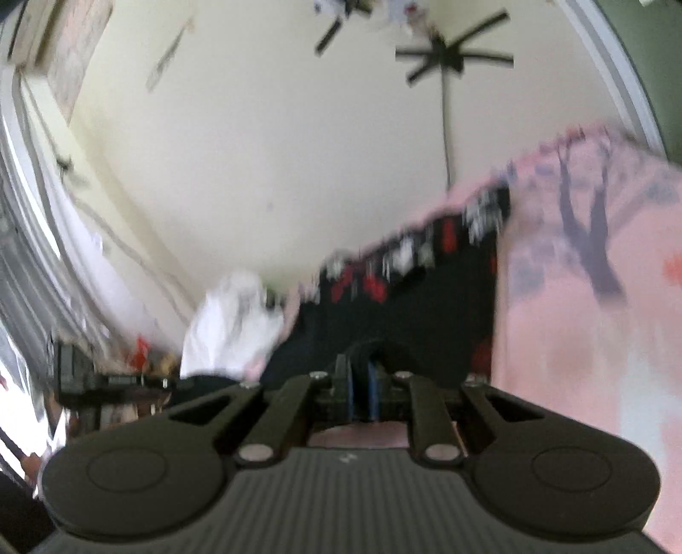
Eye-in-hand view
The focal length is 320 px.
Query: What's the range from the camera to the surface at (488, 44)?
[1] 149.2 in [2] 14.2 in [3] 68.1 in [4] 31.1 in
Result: 2
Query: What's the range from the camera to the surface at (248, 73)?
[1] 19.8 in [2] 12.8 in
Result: 1
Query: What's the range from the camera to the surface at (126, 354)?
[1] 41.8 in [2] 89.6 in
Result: 1
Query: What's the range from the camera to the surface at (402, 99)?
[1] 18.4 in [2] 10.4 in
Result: 1
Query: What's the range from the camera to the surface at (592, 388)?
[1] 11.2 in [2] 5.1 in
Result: 2
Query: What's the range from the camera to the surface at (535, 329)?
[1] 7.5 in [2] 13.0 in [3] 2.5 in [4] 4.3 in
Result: 1
